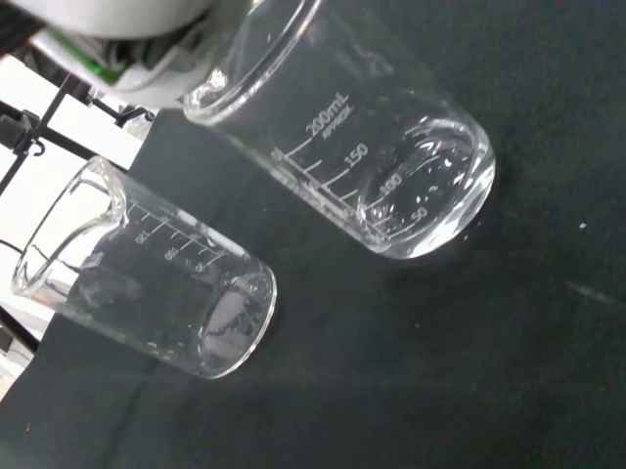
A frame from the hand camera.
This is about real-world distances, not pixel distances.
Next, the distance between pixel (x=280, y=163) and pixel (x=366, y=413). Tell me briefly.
Pixel (x=280, y=163) and pixel (x=366, y=413) are 0.09 m apart.
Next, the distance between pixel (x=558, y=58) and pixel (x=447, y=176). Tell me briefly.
Pixel (x=558, y=58) and pixel (x=447, y=176) are 0.07 m apart.
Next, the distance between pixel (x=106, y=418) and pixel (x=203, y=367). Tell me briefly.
Pixel (x=106, y=418) and pixel (x=203, y=367) are 0.11 m apart.
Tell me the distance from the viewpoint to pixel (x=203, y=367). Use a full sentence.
From the viewpoint of this photo, pixel (x=203, y=367) is 0.27 m away.
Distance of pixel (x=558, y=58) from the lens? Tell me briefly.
Pixel (x=558, y=58) is at a depth of 0.23 m.
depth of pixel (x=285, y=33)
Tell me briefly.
Pixel (x=285, y=33) appears at a camera distance of 0.17 m.
